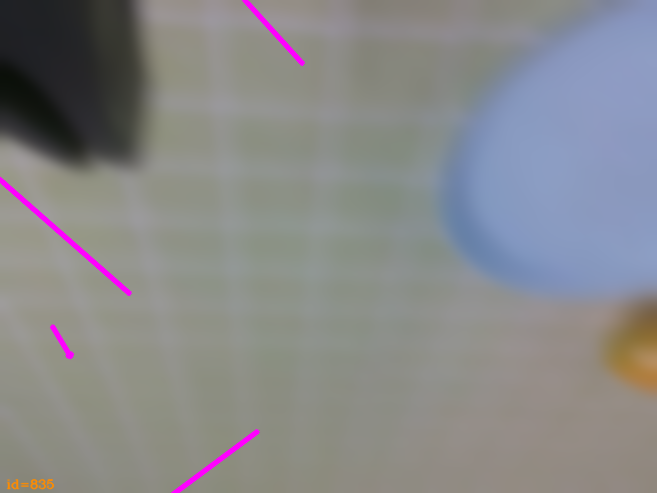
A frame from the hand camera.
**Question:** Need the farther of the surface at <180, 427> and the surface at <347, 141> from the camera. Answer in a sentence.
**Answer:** Between the surface at <180, 427> and the surface at <347, 141>, the object deeper in the scene is the surface at <180, 427>.

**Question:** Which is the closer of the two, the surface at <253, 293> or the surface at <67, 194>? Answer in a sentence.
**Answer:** For the surface at <253, 293> versus the surface at <67, 194>, closer to the camera is the surface at <67, 194>.

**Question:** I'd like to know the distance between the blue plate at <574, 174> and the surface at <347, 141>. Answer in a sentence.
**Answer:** The distance separating the blue plate at <574, 174> and the surface at <347, 141> is roughly 11.6 centimeters.

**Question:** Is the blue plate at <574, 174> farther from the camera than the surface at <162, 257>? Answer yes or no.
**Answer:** no

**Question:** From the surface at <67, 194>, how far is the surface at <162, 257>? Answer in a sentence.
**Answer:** The distance of the surface at <67, 194> from the surface at <162, 257> is about 6.6 centimeters.

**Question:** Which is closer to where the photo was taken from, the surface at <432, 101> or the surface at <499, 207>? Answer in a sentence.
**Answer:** For the surface at <432, 101> versus the surface at <499, 207>, closer to the camera is the surface at <432, 101>.

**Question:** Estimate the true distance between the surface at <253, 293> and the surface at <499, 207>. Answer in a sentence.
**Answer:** Taking depth into account, the surface at <253, 293> and the surface at <499, 207> are 16.4 centimeters apart.

